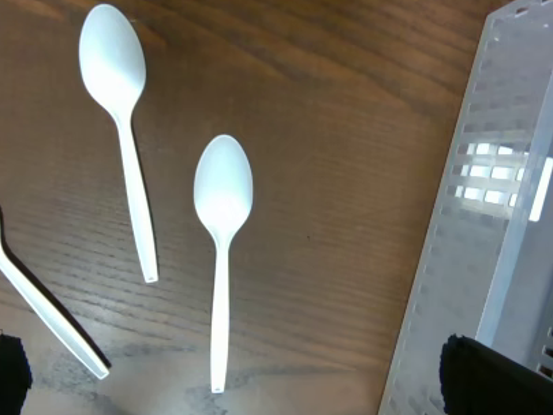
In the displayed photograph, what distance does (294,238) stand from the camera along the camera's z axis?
29.5cm

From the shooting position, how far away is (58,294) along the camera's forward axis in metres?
0.264

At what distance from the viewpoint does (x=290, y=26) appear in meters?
0.277

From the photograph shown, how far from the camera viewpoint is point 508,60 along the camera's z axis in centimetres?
27.4

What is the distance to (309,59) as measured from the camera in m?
0.283

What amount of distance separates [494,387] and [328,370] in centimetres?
24.7

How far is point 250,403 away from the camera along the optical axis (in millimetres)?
303

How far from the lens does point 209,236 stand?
28.2 cm

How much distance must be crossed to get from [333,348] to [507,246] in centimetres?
13.3

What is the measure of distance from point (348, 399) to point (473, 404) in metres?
0.252

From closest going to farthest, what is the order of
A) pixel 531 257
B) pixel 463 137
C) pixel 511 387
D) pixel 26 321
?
pixel 511 387
pixel 26 321
pixel 463 137
pixel 531 257

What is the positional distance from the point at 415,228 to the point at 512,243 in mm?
82

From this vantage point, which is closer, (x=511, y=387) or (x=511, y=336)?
(x=511, y=387)

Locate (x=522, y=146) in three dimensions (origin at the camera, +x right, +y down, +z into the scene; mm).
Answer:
(125, -31, 241)

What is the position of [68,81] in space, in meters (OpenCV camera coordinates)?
(-0.123, -0.075, 0.250)

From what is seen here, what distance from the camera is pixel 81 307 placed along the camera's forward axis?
0.269m

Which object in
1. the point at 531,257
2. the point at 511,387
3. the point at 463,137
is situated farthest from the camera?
the point at 531,257

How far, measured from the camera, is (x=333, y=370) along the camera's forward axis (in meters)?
0.314

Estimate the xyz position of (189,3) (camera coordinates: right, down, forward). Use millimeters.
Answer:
(-53, -123, 261)

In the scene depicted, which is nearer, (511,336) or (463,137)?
(463,137)

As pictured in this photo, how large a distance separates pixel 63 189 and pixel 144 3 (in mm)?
121

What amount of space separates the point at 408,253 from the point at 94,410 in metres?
0.235

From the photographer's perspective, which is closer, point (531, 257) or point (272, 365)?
point (272, 365)
